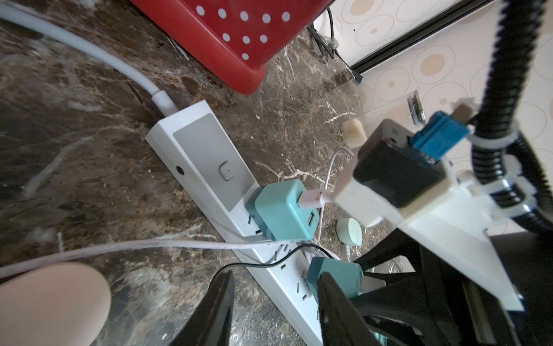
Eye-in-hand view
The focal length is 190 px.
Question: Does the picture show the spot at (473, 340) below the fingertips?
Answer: yes

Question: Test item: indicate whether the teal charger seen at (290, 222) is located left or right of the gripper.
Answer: right

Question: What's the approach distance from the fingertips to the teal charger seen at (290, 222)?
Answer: roughly 4.7 centimeters

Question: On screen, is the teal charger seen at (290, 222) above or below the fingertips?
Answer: above

